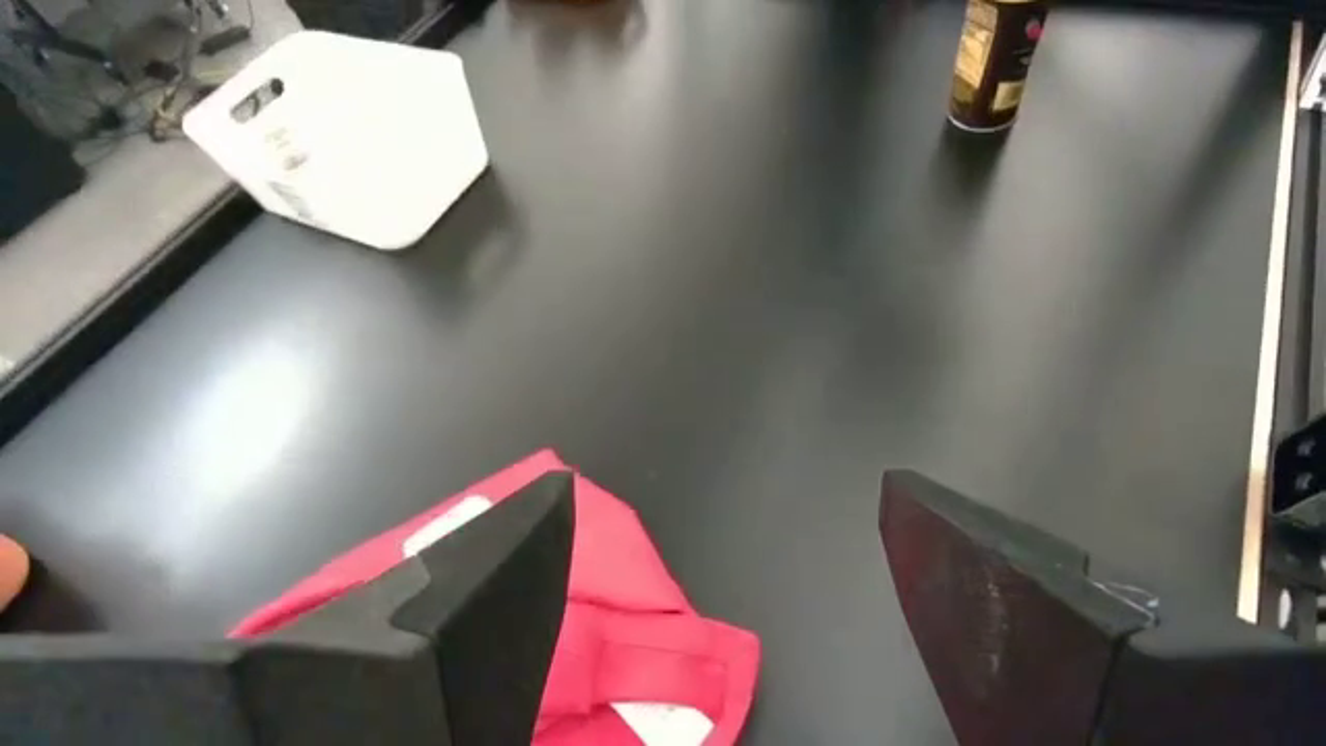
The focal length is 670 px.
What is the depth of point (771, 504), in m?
0.35
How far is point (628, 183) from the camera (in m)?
0.51
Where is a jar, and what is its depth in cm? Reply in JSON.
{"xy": [995, 61], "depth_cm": 43.9}
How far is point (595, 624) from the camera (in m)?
0.29
